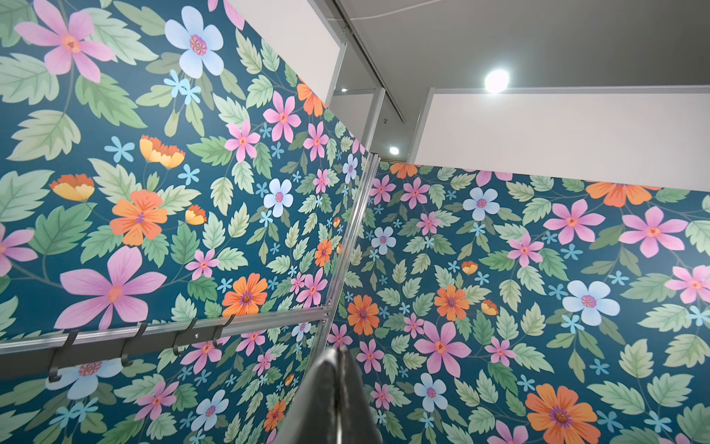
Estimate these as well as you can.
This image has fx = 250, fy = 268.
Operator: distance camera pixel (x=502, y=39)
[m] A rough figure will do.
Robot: ~1.52 meters
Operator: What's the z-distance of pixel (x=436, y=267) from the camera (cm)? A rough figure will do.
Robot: ~72 centimeters
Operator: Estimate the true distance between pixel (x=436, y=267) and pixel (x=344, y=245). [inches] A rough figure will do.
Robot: ~12 inches
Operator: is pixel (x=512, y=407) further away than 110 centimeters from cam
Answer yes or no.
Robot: No
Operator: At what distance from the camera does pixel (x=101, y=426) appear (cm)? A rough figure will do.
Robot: ~42 centimeters
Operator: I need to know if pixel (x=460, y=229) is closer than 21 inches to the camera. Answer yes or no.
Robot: No
